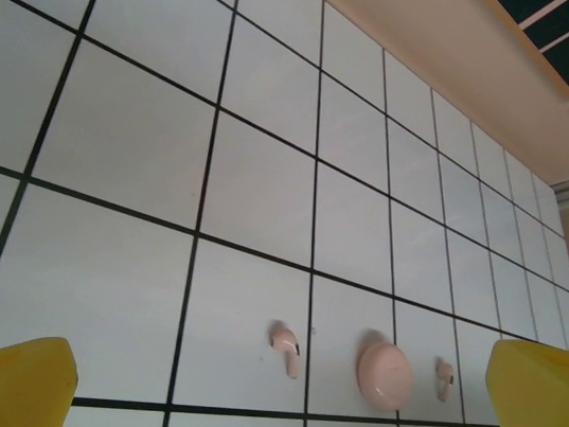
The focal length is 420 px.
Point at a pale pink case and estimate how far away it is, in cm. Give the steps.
Location: (384, 375)
Edge pixels: (385, 342), (385, 410)
Apparent size = 410 - 342 = 68 px
True size: about 4.8 cm
Distance = focal length * true size / apparent size = 420 * 4.8 / 68 = 29.6 cm
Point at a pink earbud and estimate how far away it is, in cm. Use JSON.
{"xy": [286, 350], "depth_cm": 27.8}
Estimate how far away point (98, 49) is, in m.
0.259
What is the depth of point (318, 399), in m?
0.288
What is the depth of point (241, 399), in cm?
25.1
